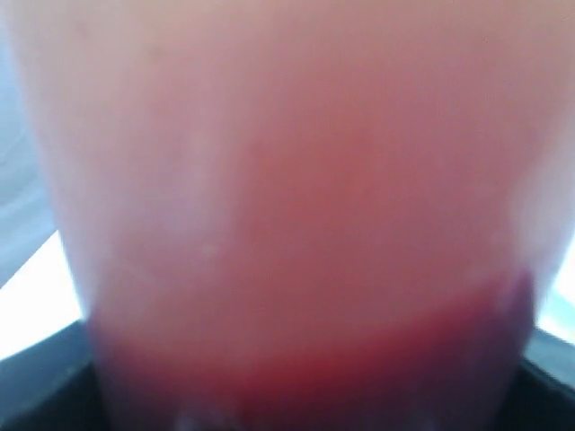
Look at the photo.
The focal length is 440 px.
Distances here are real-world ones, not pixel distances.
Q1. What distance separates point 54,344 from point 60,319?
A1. My estimate is 32.6 cm.

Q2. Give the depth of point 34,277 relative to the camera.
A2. That's 39.8 cm.

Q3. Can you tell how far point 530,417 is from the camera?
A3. About 7.6 cm from the camera.

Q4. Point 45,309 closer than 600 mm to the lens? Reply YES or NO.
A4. YES

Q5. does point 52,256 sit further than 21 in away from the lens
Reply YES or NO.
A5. NO

